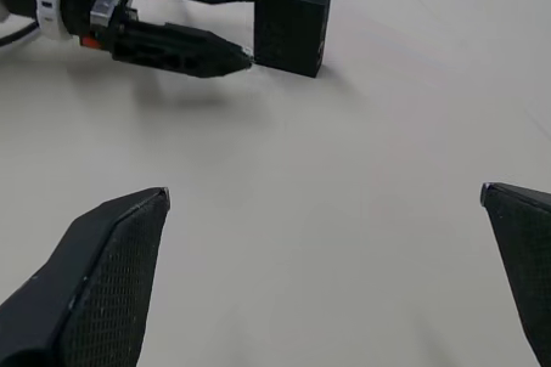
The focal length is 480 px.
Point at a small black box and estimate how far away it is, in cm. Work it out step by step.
Pixel: (291, 11)
Endpoints: (254, 21), (325, 32)
Size in the image = √((325 − 254)² + (32 − 21)²) = 72 px
Real size ≈ 4.5 cm
Distance from the camera = focal length × real size / size in the image = 480 × 4.5 / 72 = 30.0 cm
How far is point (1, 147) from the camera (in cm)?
27.1
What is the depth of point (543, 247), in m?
0.080
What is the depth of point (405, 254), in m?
0.235
